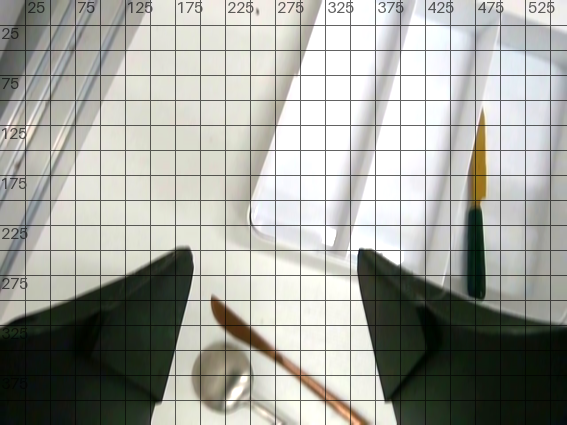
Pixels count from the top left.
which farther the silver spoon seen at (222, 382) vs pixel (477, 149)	pixel (477, 149)
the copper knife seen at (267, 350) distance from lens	287 millimeters
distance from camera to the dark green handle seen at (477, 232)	306 millimeters
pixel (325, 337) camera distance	293 millimeters
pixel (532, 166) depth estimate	329 millimeters
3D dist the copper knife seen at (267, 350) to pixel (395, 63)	286 millimeters
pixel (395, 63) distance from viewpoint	326 millimeters
